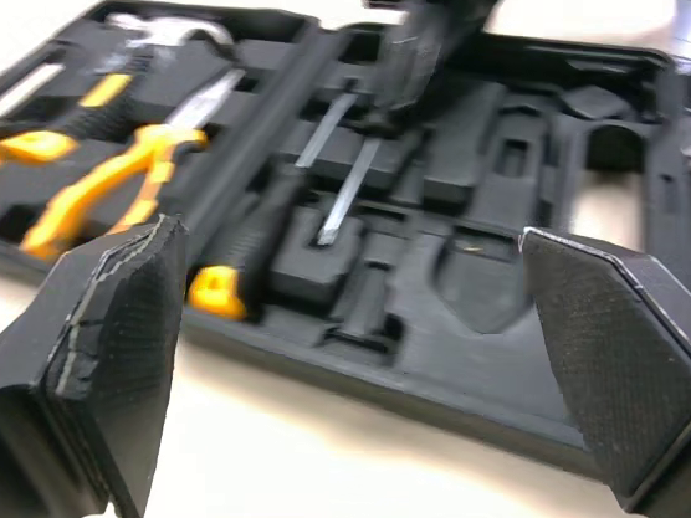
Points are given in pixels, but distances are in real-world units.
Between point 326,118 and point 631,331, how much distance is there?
0.21 m

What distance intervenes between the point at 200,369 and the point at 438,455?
0.09m

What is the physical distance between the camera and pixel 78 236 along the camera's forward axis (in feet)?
0.73

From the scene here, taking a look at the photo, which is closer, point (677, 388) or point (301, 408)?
point (677, 388)

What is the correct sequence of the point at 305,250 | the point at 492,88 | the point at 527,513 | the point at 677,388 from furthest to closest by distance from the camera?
the point at 492,88 → the point at 305,250 → the point at 527,513 → the point at 677,388

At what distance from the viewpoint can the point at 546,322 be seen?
0.309ft

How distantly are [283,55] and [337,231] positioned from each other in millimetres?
142

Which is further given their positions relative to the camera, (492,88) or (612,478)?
(492,88)

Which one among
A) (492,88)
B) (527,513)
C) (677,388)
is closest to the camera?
(677,388)

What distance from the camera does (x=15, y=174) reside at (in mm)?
240

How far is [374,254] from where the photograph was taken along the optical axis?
0.675 ft

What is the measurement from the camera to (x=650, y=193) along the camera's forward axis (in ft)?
0.67

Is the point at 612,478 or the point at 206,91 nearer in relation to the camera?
the point at 612,478

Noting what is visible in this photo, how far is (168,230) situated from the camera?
0.09m

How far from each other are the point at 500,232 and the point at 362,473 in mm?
116

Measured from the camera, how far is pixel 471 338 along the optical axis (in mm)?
166

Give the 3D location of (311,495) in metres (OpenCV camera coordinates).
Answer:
(-0.011, 0.074, 0.152)

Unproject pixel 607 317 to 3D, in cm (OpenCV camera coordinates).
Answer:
(3.9, 0.9, 7.4)

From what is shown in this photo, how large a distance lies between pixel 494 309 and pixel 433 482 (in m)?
0.07

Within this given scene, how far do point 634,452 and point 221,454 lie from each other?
0.13 meters

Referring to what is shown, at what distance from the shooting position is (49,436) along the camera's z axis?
0.06 m

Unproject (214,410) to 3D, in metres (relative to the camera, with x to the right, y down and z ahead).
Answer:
(-0.047, 0.054, 0.171)

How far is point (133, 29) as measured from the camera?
32.9 cm
